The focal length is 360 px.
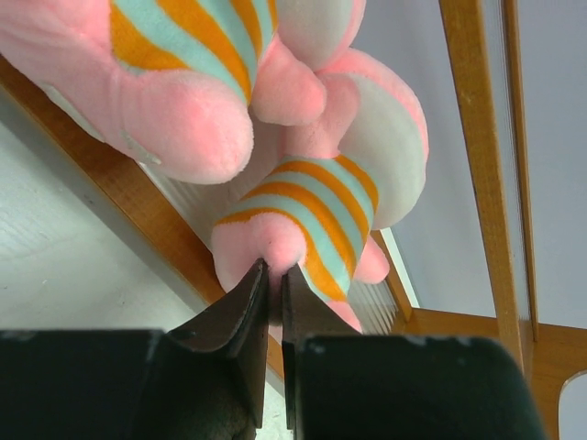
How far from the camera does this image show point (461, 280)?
540 millimetres

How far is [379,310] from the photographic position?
41.6 cm

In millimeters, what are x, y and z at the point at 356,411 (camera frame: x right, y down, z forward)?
(5, 15, 29)

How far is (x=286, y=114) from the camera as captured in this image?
6.23 inches

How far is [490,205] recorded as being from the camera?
0.124m

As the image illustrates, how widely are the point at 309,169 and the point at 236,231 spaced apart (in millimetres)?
49

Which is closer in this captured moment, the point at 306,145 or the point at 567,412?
the point at 306,145

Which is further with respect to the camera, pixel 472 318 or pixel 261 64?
pixel 472 318

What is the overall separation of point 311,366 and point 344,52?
167 millimetres

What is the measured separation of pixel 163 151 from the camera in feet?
0.333

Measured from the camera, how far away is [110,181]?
15.0cm

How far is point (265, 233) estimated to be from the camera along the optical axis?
0.481 ft

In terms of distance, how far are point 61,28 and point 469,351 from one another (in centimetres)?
11.1

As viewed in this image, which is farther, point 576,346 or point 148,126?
point 576,346

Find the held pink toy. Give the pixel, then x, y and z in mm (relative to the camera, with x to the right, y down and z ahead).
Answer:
[321, 206], at (14, -8, 165)

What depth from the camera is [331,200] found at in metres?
0.170

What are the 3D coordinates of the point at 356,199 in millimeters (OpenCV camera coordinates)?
(32, -12, 180)

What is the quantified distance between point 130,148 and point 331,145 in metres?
0.099
